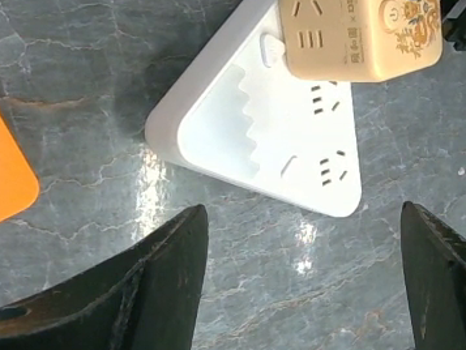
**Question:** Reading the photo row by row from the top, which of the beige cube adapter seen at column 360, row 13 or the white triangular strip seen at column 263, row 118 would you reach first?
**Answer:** the beige cube adapter

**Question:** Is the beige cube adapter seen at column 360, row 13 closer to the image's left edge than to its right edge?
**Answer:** no

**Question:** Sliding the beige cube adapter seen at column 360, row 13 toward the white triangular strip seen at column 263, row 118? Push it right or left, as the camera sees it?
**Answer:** left

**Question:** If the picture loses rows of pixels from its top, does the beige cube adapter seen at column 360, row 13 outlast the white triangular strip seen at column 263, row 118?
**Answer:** no

